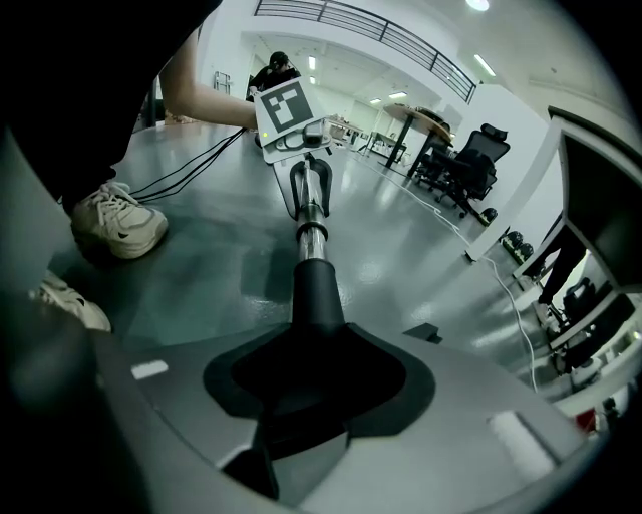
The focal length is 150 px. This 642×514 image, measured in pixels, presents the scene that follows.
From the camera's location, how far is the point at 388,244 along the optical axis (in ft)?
1.214

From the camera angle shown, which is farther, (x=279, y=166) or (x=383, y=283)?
(x=383, y=283)

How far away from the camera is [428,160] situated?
2.085 metres

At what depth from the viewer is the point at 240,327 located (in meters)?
0.150

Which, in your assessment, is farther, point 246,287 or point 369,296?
point 369,296

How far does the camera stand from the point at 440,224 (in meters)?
0.682

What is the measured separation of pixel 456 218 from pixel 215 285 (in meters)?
1.568

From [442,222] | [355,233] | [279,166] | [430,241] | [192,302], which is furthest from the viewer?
[442,222]

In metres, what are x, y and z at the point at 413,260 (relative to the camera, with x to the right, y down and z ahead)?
(0.235, 0.023, 0.352)

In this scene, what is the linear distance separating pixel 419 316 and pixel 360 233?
0.225 metres

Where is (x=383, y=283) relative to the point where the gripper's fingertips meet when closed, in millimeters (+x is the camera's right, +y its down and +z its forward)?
(122, 6, 160)

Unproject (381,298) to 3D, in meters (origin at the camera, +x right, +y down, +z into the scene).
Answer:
(0.101, 0.079, 0.240)

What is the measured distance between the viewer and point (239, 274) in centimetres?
19.6

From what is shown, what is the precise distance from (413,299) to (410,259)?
128 millimetres

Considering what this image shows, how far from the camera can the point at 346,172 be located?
2.576ft

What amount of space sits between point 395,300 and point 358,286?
0.074 m

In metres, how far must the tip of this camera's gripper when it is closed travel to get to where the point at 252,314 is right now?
0.098

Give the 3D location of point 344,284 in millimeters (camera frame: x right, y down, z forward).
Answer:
(37, 53, 241)

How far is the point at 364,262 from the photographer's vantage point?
294 mm

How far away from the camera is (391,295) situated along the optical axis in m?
0.251

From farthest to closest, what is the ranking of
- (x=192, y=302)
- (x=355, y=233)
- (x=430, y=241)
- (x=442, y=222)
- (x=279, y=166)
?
1. (x=442, y=222)
2. (x=430, y=241)
3. (x=355, y=233)
4. (x=279, y=166)
5. (x=192, y=302)

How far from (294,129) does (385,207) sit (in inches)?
19.32

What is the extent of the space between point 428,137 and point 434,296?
2183 mm

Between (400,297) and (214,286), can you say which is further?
(400,297)

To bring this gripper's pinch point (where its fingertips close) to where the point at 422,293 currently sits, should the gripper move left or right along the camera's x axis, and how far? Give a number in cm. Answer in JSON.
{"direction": "right", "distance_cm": 21.8}

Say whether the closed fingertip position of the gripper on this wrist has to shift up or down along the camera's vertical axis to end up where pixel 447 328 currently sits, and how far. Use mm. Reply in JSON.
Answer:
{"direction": "down", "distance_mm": 97}

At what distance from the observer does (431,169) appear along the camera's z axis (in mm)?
2256
